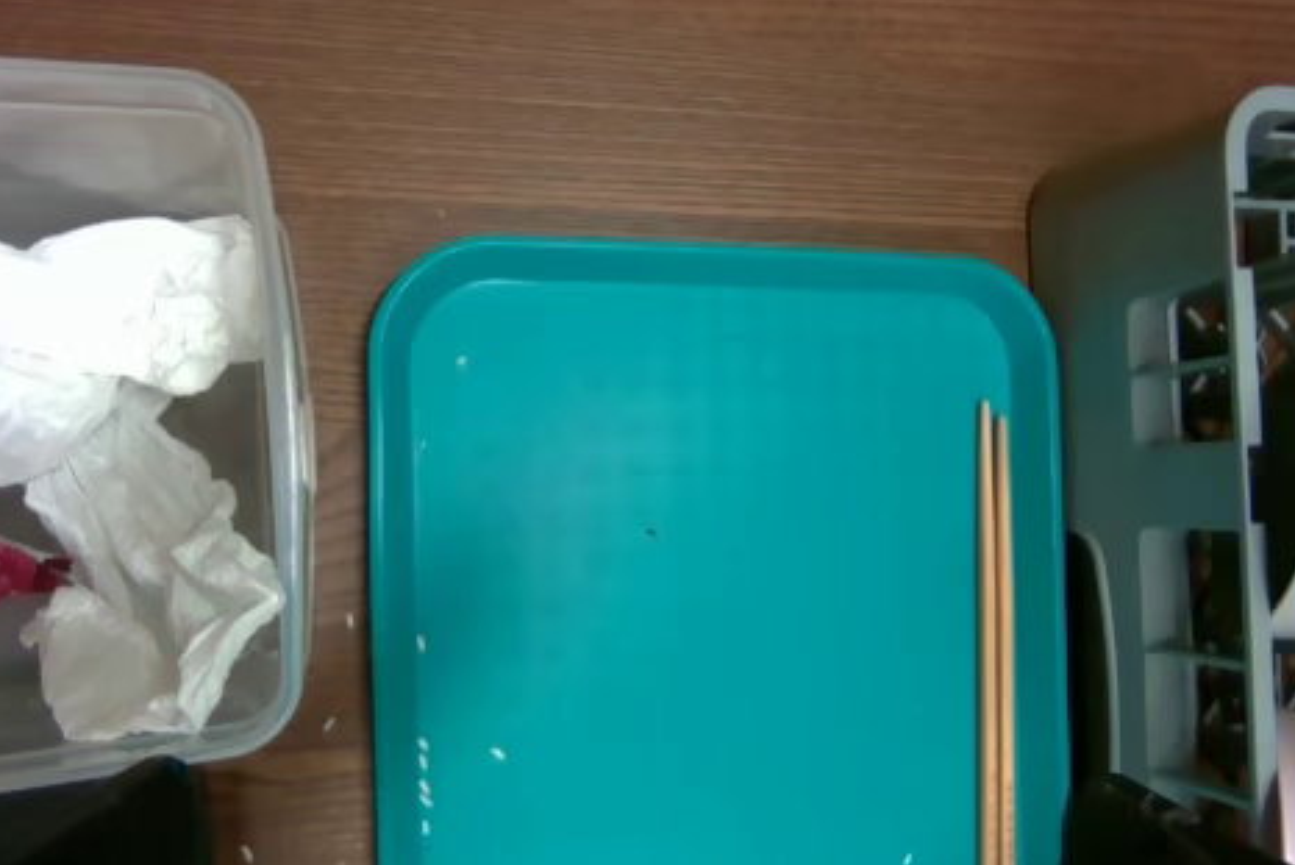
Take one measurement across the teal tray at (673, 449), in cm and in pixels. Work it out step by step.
Actual size ≈ 30.3 cm
Edge pixels: (372, 619), (1058, 606)
Size in the image = √((1058 - 372)² + (619 - 606)²) = 686 px
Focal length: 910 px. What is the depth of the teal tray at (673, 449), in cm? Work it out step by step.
Depth = focal length · actual size / size in the image = 910 · 30.3 / 686 = 40.2 cm
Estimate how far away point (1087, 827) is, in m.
0.091
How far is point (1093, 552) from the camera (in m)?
0.403
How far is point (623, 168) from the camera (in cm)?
38.4
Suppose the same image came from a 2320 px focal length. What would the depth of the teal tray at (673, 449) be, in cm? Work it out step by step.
Depth = focal length · actual size / size in the image = 2320 · 30.3 / 686 = 102.5 cm
